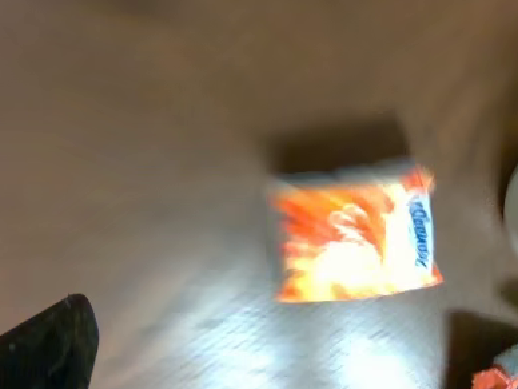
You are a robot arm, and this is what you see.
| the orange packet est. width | 2.5 in |
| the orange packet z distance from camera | 7.0 in |
